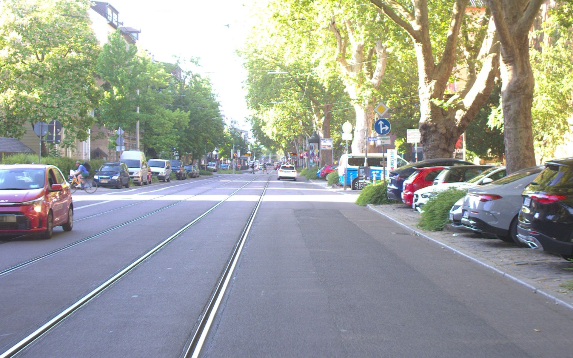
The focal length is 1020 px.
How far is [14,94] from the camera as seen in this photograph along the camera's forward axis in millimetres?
66407

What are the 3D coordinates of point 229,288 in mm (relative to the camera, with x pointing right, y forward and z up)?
(-686, 12871, -1411)

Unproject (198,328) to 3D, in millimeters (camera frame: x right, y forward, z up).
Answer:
(-804, 9526, -1414)

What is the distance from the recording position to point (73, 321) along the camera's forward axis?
33.3ft

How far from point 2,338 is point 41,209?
37.1 ft

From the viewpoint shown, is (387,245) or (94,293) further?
(387,245)

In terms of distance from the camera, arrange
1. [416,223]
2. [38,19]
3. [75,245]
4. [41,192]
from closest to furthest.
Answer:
1. [75,245]
2. [41,192]
3. [416,223]
4. [38,19]

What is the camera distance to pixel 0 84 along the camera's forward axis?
68.4 metres

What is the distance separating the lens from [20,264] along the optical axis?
1526 centimetres

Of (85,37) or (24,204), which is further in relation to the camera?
(85,37)

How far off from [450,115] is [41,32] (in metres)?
38.7

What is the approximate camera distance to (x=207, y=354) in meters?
8.11

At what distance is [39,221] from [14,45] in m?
55.2

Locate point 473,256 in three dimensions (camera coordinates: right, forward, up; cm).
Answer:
(324, 1754, -139)

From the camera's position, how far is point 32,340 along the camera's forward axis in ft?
29.0

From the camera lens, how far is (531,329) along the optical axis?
9898mm

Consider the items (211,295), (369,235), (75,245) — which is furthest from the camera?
(369,235)

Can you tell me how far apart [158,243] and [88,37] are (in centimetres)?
5265

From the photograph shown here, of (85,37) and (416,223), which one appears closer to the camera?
(416,223)

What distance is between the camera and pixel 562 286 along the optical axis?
13085 mm

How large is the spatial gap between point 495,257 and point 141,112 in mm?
52573

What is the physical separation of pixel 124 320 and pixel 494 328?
143 inches

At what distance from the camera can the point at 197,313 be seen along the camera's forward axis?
34.2 feet
